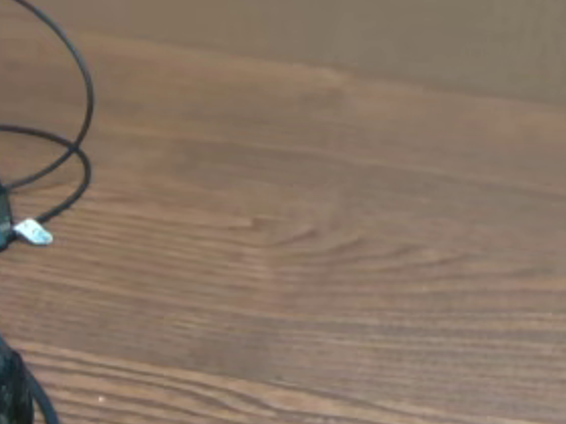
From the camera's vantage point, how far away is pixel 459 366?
322mm

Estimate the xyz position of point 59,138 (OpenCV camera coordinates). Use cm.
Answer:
(-15.2, -5.2, 47.0)

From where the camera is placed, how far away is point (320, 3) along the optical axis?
1.910 feet

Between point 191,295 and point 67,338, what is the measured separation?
2.42 inches

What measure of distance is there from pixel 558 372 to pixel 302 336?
0.426ft

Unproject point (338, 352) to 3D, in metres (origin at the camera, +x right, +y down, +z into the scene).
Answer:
(0.028, 0.068, 0.326)

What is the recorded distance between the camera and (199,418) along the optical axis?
0.959 feet

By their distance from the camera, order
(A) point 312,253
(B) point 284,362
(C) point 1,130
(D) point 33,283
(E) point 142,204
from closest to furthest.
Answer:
(B) point 284,362
(D) point 33,283
(A) point 312,253
(E) point 142,204
(C) point 1,130

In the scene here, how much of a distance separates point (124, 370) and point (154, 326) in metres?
0.029

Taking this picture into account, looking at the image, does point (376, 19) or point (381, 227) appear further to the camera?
point (376, 19)

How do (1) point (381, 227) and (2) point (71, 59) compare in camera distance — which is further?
(2) point (71, 59)

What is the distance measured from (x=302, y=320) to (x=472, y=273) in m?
0.108

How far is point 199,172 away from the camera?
0.448 meters

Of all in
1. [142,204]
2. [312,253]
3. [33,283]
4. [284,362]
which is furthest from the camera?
[142,204]

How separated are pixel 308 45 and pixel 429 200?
0.778 feet

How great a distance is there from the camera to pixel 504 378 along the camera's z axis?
31.6cm

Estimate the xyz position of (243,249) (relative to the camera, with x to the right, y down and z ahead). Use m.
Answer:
(-0.021, 0.021, 0.386)

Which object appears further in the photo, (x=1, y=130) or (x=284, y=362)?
(x=1, y=130)

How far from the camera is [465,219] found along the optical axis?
42.5 centimetres

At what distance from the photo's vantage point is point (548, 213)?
43.6 cm

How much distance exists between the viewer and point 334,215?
1.372 ft

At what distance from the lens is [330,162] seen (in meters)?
0.472

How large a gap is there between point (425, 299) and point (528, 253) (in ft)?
0.286
